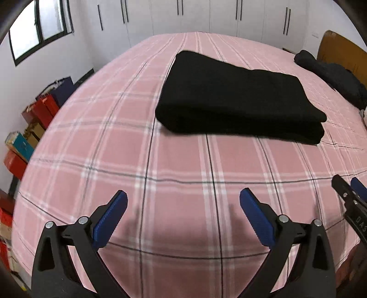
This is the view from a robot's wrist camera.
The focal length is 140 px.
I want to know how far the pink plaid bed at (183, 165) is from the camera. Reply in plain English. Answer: Looks like 17 centimeters.
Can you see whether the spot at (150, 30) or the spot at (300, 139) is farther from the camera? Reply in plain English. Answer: The spot at (150, 30) is further away.
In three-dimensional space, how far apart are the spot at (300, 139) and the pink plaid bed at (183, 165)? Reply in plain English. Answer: Roughly 22 centimeters.
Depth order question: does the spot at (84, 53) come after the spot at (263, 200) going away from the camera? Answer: yes
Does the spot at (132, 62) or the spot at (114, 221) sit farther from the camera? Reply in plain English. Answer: The spot at (132, 62) lies farther out.
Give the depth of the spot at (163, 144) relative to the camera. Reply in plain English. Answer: Roughly 19 centimeters from the viewpoint.
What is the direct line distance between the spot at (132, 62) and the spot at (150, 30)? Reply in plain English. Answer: Straight line: 167 centimeters.
